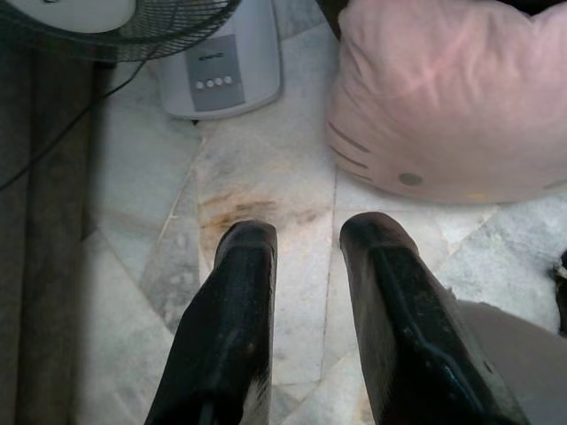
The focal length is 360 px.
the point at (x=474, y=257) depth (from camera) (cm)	60
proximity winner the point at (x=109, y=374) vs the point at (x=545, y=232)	point at (x=545, y=232)
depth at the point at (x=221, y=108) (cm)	65
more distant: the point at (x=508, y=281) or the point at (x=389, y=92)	point at (x=508, y=281)
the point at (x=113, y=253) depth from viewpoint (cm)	70
